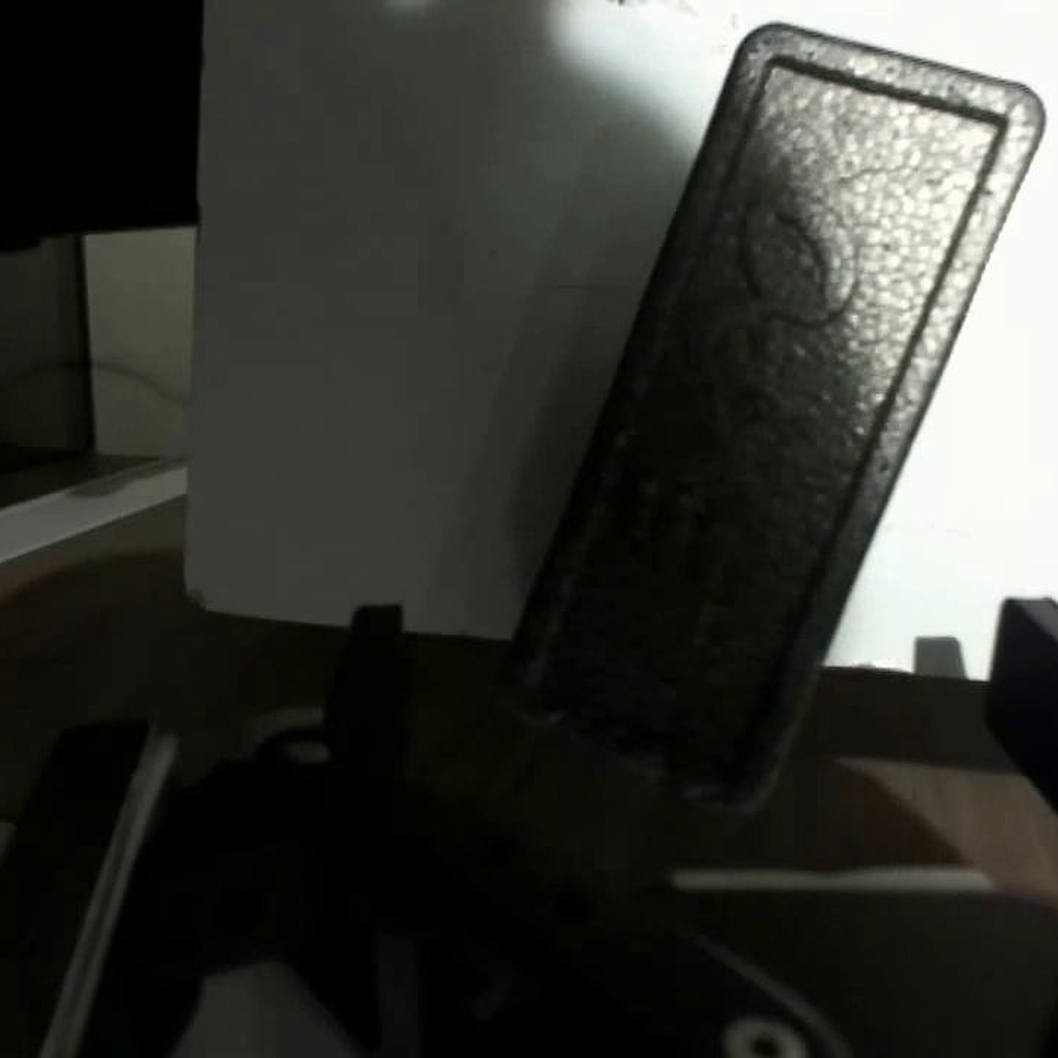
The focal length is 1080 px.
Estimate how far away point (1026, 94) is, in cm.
17.1
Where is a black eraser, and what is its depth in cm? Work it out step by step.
Location: (776, 412)
Edge pixels: (626, 346), (904, 460)
Apparent size = sqrt((904 - 626)**2 + (460 - 346)**2) = 300 px
True size ~ 5.0 cm
Distance = focal length * true size / apparent size = 1080 * 5.0 / 300 = 18.0 cm
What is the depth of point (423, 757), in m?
0.533
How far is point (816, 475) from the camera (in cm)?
18.2
